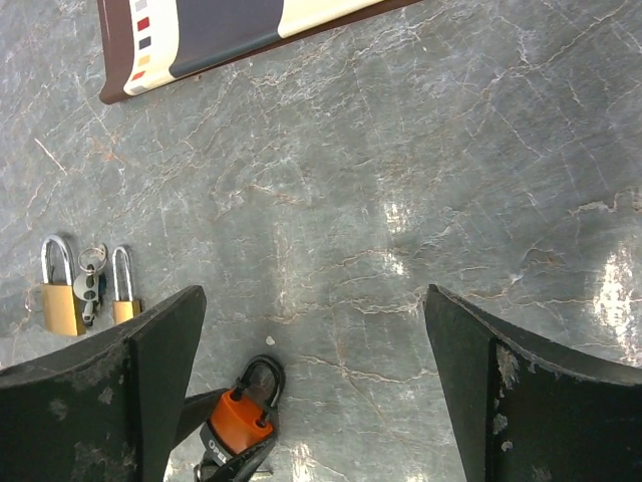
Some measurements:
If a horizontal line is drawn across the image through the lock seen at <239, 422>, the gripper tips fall above it.
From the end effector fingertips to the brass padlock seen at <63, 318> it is 347 millimetres.
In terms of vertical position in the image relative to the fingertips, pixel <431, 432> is further down.
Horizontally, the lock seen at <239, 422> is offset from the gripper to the left.
